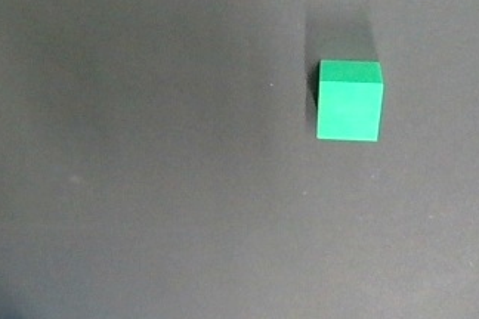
**16 mm of clearance, enough for the green cube? Reply YES or NO.**
NO

**What's the distance to the green cube from the camera position in mm?**
Roughly 317 mm

